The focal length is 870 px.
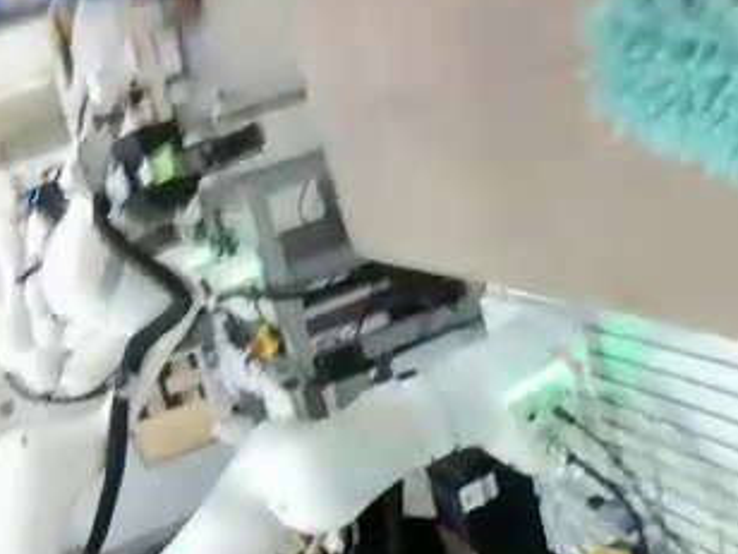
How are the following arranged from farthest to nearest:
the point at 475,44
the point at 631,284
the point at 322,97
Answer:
the point at 322,97 > the point at 475,44 > the point at 631,284

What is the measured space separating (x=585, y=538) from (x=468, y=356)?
1.081ft

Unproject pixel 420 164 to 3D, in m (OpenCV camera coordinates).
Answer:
(0.051, -0.117, 0.891)

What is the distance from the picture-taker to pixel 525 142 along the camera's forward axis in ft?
2.25

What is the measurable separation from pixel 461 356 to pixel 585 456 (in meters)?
0.19

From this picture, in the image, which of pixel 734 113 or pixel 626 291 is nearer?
pixel 734 113

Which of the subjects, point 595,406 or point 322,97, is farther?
point 322,97

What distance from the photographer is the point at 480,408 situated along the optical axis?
3.235 feet

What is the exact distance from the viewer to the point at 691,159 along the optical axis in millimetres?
503

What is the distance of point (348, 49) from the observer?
964 mm

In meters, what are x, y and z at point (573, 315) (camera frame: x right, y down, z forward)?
(0.230, 0.041, 0.961)

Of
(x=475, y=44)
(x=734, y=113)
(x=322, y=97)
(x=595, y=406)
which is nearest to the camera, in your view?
(x=734, y=113)

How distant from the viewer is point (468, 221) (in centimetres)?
82.9

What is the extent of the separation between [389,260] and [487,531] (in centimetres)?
153.1

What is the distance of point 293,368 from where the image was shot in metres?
2.53

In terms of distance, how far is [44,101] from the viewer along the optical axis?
595.5 cm

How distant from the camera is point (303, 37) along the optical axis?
1.10m

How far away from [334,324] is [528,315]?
160.6 cm

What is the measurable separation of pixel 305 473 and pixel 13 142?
577.3 cm

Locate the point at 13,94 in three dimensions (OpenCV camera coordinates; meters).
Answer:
(-2.569, -1.365, 5.865)

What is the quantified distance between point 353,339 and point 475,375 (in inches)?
62.94

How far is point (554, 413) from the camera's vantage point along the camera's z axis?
39.07 inches

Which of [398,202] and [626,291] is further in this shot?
[398,202]
